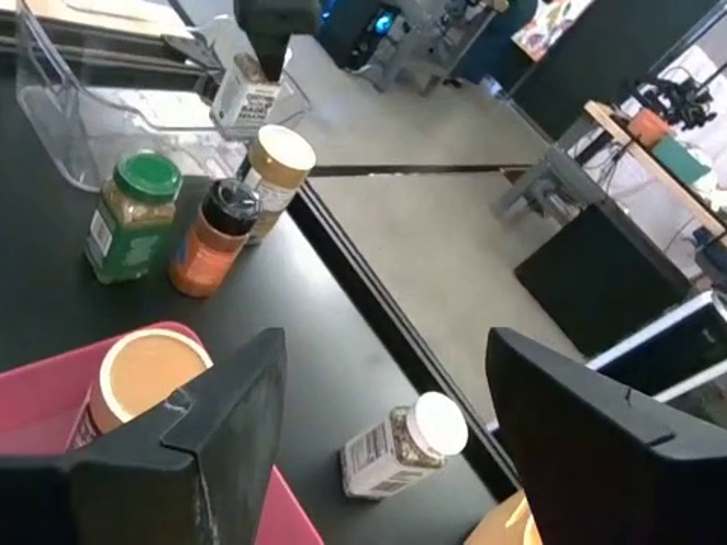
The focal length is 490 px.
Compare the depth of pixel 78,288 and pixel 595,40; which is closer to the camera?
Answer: pixel 78,288
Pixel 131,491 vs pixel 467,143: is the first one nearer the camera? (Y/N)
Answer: Y.
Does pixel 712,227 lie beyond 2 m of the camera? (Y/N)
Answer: Y.
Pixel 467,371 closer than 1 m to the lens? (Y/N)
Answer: N.
